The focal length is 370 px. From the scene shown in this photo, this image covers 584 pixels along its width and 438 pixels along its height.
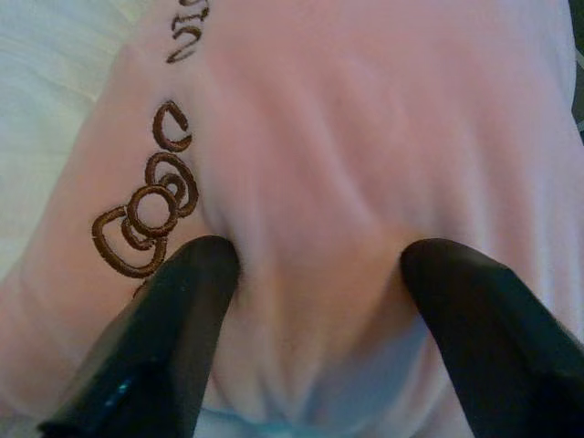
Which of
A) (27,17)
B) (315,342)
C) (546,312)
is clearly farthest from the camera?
(27,17)

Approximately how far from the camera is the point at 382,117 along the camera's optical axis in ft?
0.327

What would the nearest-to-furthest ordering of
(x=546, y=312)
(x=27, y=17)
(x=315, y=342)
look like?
(x=546, y=312) → (x=315, y=342) → (x=27, y=17)

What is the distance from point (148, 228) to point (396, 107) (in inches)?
3.07

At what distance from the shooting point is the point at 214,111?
0.108 meters

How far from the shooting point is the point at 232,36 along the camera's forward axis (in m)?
0.113

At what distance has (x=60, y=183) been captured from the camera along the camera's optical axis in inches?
4.66

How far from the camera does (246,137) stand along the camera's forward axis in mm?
103

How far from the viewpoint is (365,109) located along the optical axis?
10.0 cm

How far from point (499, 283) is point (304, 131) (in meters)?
0.059

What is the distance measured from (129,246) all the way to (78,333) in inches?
1.06

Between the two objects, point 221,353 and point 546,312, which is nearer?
point 546,312

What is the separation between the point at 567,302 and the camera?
4.14 inches

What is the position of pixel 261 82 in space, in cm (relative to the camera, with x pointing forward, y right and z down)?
(10.5, -1.0, -3.9)

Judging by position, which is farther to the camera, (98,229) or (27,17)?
(27,17)

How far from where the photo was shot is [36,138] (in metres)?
0.154

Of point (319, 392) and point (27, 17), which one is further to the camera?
point (27, 17)

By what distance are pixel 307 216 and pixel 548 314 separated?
5.6 centimetres

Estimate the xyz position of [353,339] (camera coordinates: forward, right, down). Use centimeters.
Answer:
(9.8, 1.5, 3.2)

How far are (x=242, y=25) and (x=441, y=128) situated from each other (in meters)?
0.066

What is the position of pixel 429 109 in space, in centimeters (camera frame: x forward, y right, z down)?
(10.2, 3.7, -3.0)

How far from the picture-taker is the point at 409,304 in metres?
0.098

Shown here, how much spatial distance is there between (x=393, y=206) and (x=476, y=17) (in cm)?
6.3
